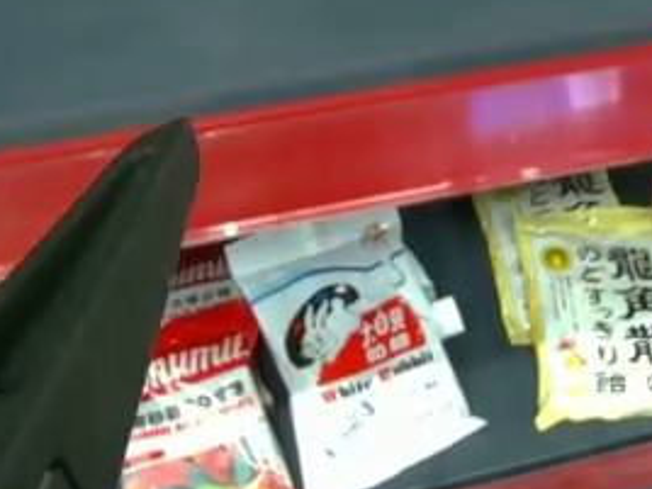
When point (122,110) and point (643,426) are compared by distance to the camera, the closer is point (122,110).
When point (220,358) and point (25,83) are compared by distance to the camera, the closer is point (25,83).
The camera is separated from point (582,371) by 23.6 in.
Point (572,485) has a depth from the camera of 23.6 in.
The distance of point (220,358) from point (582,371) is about 10.8 in.
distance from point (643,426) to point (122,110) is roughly 19.3 in
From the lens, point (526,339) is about 25.0 in away.
